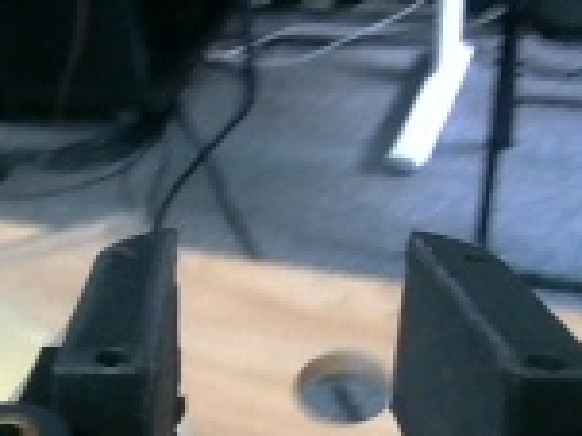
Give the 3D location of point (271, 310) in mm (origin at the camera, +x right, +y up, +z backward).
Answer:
(-12, -54, -482)

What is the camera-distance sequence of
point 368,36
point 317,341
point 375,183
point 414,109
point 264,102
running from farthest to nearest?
point 368,36 → point 264,102 → point 414,109 → point 375,183 → point 317,341

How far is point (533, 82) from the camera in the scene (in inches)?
74.32

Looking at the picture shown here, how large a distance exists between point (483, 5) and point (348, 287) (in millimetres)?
1718

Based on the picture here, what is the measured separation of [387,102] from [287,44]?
381mm

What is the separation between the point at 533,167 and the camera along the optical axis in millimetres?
1633

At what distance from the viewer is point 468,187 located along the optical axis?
1.603 metres

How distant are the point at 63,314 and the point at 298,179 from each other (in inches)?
47.30

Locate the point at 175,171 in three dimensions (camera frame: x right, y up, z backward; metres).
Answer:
(-0.241, 0.094, -1.722)

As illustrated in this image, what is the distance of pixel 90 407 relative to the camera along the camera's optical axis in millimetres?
71

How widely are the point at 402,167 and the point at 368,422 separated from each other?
4.177 feet

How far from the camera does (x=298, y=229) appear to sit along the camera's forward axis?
154.2 cm

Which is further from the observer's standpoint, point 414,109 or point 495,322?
point 414,109

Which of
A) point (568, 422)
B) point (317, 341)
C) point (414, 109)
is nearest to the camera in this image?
point (568, 422)

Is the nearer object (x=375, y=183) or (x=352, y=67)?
(x=375, y=183)

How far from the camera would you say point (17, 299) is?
500mm

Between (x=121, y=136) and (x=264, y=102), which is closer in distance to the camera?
(x=121, y=136)

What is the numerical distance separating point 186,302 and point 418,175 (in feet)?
3.934

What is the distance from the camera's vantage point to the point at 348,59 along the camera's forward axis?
81.24 inches

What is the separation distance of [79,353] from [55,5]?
1.593 metres

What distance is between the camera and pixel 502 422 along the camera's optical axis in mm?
76

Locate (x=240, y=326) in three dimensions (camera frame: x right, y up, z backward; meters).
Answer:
(-0.029, -0.062, -0.474)

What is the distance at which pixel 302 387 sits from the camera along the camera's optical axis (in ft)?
1.434
